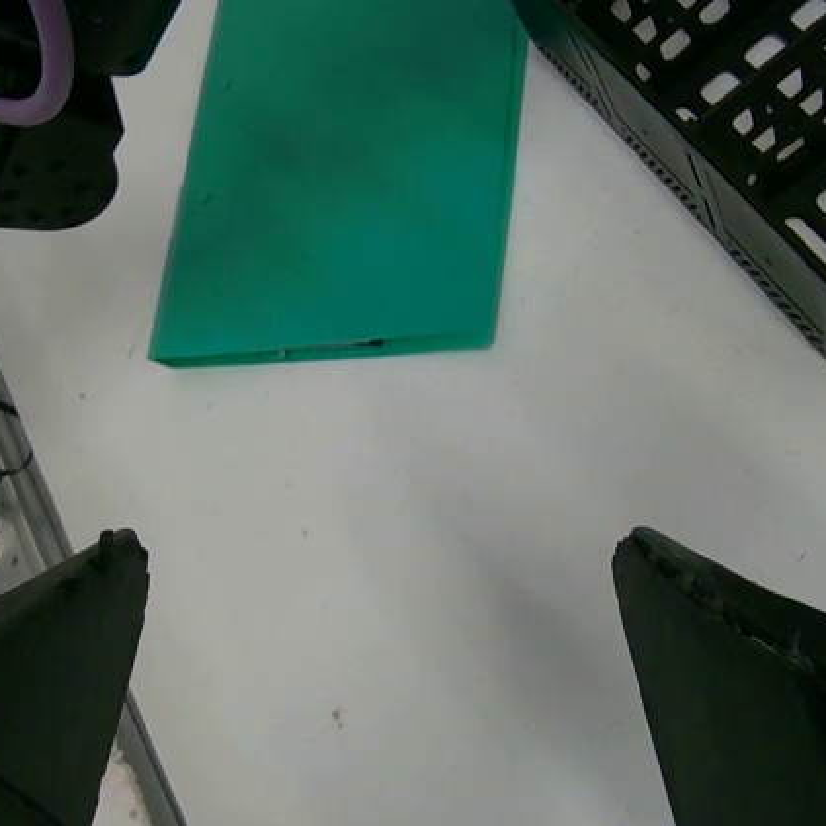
**The low black organizer at (x=811, y=98) — left of the gripper or not? Reply YES or NO.**
NO

**Is the green folder at (x=342, y=225) positioned less than 10 centimeters from the arm's fingertips? Reply YES or NO.**
NO

**How far ahead of the fingertips is the low black organizer at (x=811, y=98), measured along the gripper's pointing direction, in centimetres?**
24.3 centimeters

